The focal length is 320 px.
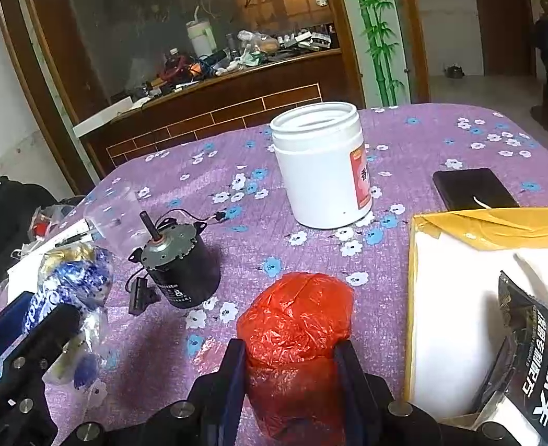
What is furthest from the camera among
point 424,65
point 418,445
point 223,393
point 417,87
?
point 417,87

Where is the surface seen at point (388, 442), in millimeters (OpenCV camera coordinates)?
(28, 53, 62)

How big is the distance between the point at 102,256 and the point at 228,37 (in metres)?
1.250

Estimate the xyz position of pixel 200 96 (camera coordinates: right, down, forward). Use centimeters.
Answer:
(-27.6, -48.2, 113.5)

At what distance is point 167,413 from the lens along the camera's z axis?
7.0cm

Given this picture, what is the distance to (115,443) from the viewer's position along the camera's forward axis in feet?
0.201

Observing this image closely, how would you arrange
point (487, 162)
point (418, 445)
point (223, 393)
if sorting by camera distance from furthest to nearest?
point (487, 162) > point (223, 393) > point (418, 445)

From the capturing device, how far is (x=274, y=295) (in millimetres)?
130

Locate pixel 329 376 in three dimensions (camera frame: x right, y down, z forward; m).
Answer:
(0.020, 0.055, 0.106)

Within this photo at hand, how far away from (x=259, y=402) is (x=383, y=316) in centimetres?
13.7

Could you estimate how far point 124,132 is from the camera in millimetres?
1277

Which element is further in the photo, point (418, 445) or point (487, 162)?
point (487, 162)

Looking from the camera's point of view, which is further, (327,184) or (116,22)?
(116,22)

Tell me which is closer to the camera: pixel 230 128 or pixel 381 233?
pixel 381 233

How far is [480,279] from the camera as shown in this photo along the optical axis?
20.1 cm

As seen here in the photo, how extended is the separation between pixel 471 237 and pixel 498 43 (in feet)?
16.110

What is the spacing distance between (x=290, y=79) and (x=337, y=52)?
0.642 feet

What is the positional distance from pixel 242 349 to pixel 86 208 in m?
0.611

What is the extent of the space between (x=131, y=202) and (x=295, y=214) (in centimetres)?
20.5

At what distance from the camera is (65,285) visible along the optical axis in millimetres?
147

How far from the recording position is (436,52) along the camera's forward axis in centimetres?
348.8

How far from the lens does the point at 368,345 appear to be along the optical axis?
0.199m

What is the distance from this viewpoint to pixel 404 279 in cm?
23.8
